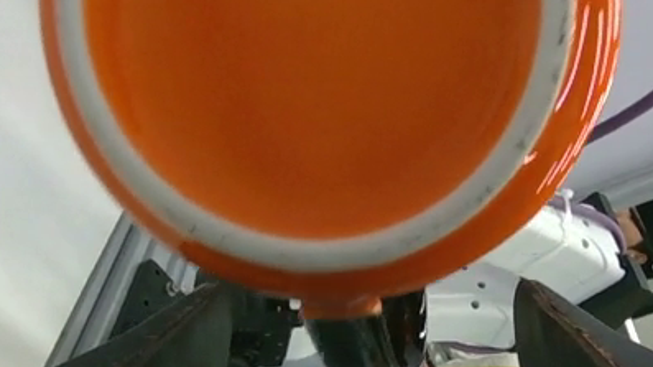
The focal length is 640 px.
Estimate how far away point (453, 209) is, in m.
0.087
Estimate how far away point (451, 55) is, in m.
0.091
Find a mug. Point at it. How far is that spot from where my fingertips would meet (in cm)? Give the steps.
Where the fingertips would meet: pixel (369, 298), depth ~ 14.9 cm
Mug: pixel (333, 33), depth ~ 9.3 cm
Ahead = object depth - fingertip depth = 9.3 - 14.9 = -5.6 cm
Right of the fingertips ~ -0.6 cm
Down from the fingertips ~ -4.5 cm
Distance = sqrt(ahead**2 + right**2 + down**2) = sqrt((-5.6)**2 + (-0.6)**2 + (-4.5)**2) = 7.2 cm
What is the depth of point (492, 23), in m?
0.089
